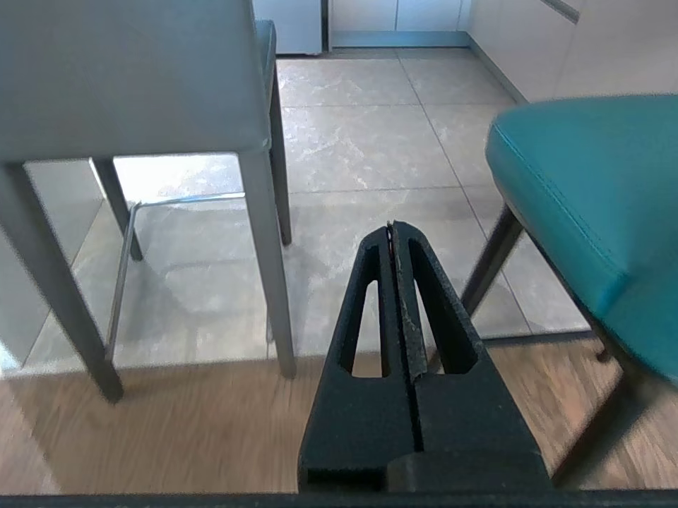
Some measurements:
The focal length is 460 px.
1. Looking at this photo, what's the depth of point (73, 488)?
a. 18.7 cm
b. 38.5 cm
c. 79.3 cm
c
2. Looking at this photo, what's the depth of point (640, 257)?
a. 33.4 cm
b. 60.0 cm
a
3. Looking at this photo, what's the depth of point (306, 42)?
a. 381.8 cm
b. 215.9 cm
b
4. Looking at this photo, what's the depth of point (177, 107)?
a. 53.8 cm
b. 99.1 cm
a
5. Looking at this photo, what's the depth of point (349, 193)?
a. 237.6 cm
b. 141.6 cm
b
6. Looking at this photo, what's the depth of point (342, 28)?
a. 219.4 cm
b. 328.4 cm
a
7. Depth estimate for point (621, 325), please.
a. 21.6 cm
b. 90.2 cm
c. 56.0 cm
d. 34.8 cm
d
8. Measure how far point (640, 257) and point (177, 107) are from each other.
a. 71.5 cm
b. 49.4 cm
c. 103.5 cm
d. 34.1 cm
b
